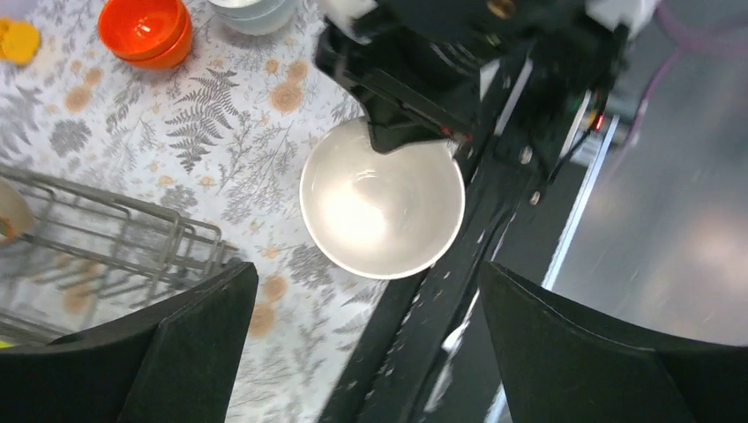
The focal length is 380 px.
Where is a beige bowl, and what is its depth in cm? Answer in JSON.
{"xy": [17, 216], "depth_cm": 41.6}
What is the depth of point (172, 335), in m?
0.084
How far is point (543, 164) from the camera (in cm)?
44.5
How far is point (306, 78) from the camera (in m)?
0.513
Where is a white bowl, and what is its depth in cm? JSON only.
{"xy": [260, 24], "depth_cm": 48.3}
